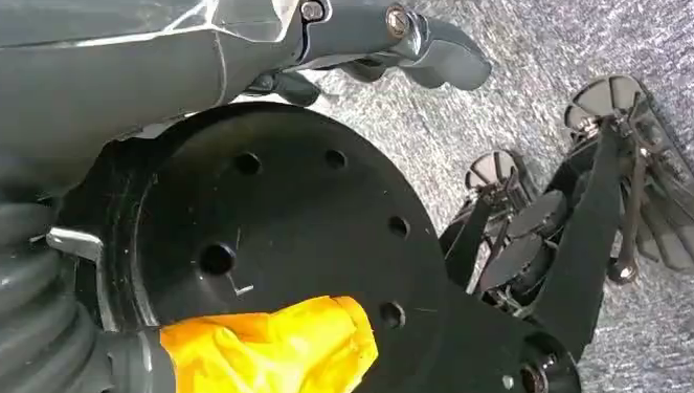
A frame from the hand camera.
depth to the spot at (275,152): 14.0 centimeters.
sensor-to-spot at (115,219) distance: 11.6 centimeters.
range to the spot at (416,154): 69.6 centimeters.
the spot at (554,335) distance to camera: 23.3 centimeters.
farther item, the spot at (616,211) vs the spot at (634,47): The spot at (634,47).
